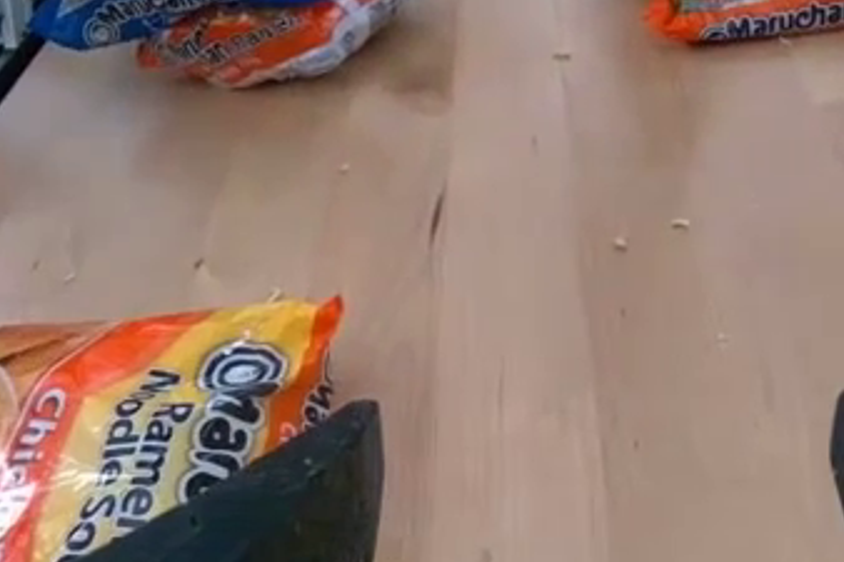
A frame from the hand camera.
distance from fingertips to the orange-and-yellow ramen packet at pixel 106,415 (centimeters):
14.0
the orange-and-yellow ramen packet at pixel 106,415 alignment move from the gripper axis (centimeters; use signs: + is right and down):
[-11.2, 3.6]
